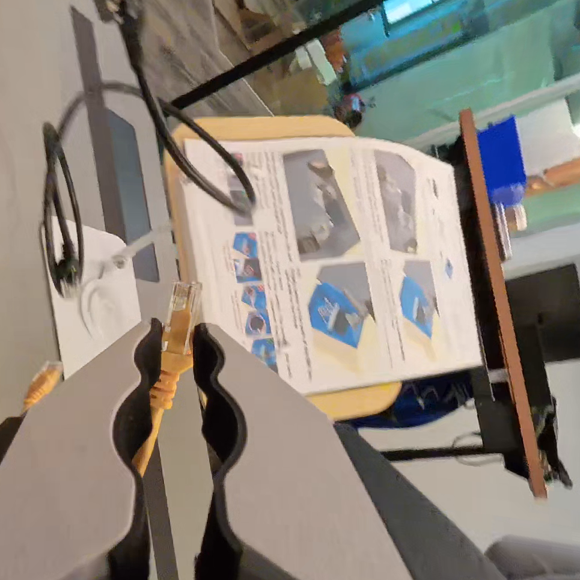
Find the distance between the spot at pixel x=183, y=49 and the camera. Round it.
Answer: ~115 inches
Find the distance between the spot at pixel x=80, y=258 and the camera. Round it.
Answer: ~22 inches
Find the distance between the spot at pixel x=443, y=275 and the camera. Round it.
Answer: ~27 inches
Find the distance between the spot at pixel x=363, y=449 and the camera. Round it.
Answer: ~4 inches
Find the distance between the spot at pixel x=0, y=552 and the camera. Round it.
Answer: ~2 inches
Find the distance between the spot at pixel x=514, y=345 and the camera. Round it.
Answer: ~64 inches
